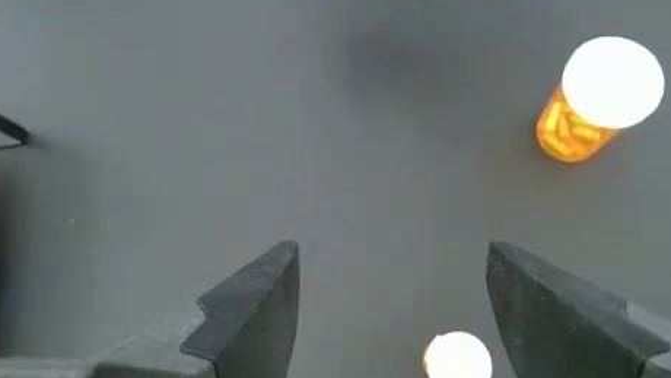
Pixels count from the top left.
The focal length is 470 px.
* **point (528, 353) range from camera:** 8 centimetres
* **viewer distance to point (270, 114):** 31 centimetres
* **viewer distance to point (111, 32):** 35 centimetres
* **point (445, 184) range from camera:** 29 centimetres
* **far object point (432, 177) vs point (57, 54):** point (57, 54)
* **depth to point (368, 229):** 29 centimetres
